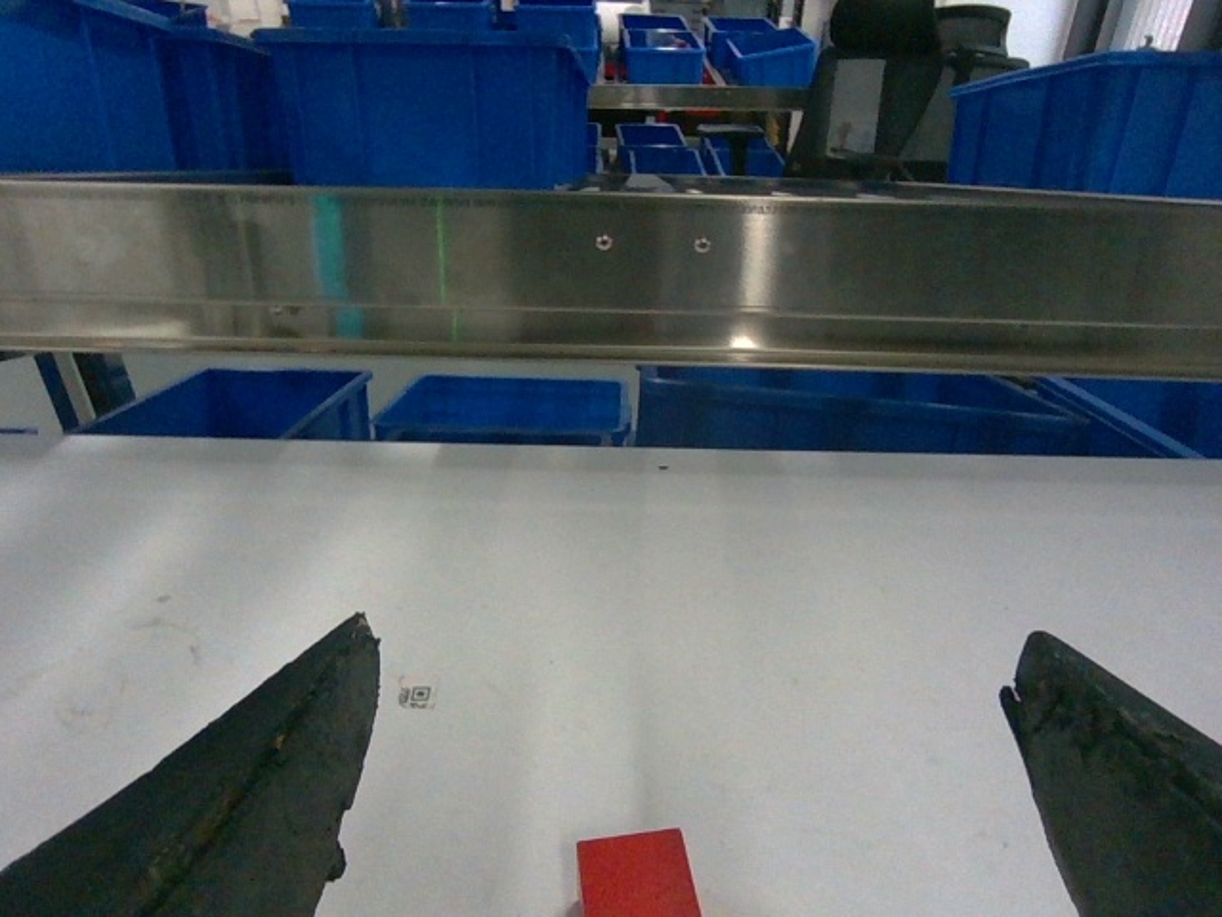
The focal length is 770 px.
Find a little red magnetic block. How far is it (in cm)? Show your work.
Pixel: (636, 874)
Edge pixels: (579, 873), (690, 873)
Size in the image = 690 - 579 = 111 px
Actual size ~ 3.5 cm
Depth = focal length * actual size / size in the image = 770 * 3.5 / 111 = 24.3 cm
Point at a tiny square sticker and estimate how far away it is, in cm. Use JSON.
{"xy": [415, 698], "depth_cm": 34.3}
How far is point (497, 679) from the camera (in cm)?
35.4
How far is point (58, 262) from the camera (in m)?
0.441
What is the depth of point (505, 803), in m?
0.298
